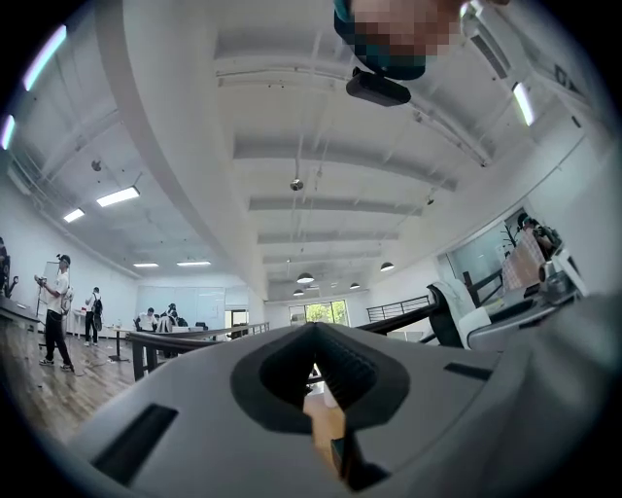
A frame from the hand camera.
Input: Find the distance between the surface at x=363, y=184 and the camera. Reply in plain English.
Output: 311 centimeters.
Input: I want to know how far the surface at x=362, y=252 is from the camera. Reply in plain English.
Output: I'd estimate 585 centimeters.
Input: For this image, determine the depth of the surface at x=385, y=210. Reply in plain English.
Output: 387 centimeters or so.
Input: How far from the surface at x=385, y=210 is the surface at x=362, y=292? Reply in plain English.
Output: Approximately 405 centimeters.
